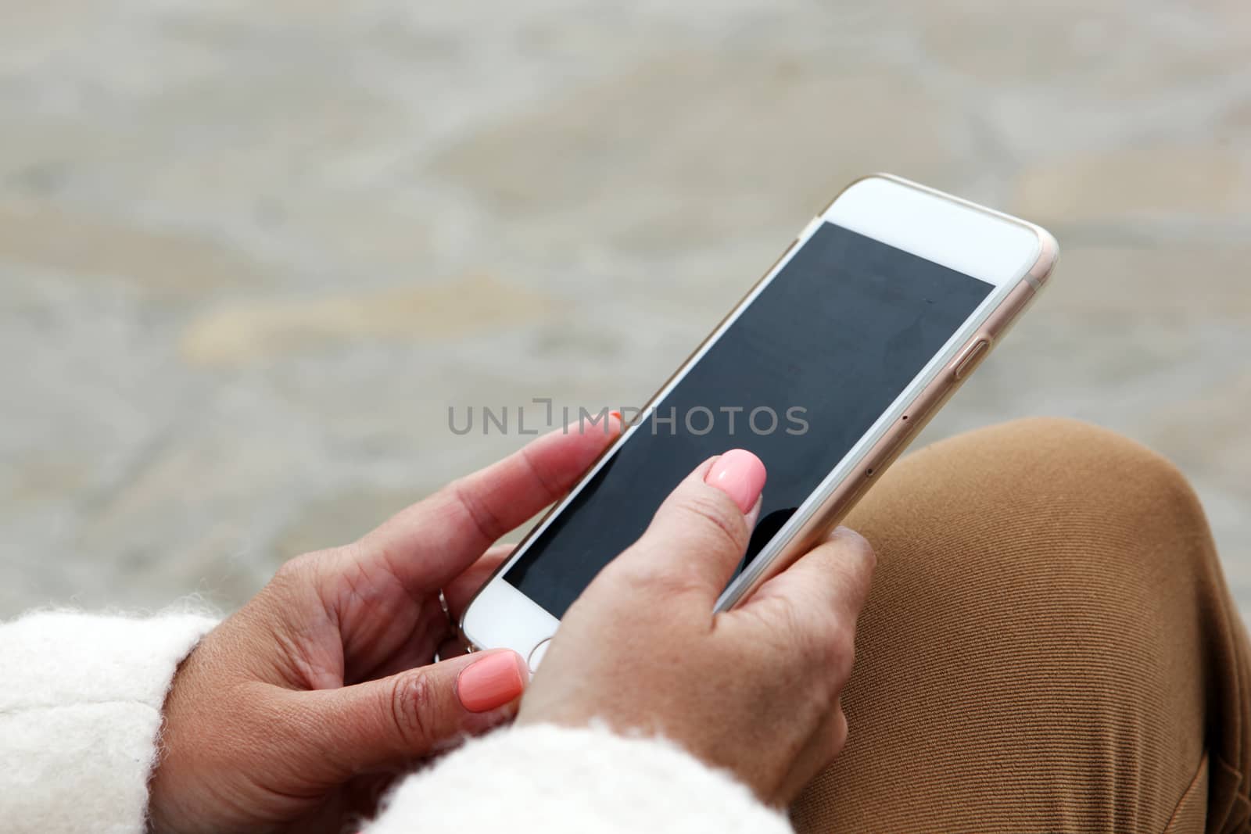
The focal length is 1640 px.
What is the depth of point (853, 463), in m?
0.317
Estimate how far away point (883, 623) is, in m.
0.319
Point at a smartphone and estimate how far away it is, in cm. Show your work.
Position in the image: (790, 390)
Endpoints: (469, 646), (1019, 220)
Span in the image = sqrt((1019 - 469)**2 + (646 - 220)**2) = 696 px
Real span ~ 14.2 cm
Distance from the camera = focal length * real span / span in the image = 1640 * 14.2 / 696 = 33.5 cm
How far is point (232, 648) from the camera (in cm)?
32.5
